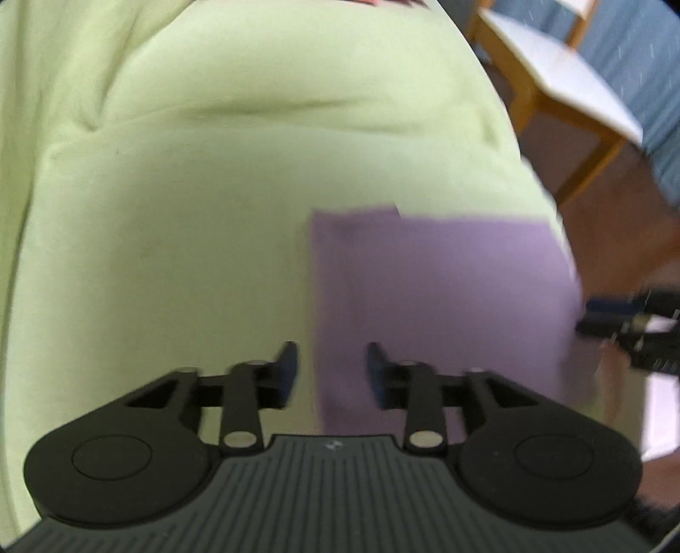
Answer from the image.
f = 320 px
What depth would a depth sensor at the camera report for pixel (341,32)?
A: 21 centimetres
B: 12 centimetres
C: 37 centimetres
C: 37 centimetres
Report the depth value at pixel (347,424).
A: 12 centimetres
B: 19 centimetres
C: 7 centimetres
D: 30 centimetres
B: 19 centimetres
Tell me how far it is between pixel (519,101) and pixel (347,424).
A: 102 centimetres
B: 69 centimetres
B: 69 centimetres
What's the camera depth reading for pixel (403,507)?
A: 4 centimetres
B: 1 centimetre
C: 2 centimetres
A: 4 centimetres
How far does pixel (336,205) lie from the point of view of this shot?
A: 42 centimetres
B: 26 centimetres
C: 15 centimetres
B: 26 centimetres
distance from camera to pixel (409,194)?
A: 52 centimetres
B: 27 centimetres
B: 27 centimetres
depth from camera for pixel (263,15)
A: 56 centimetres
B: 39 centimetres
B: 39 centimetres
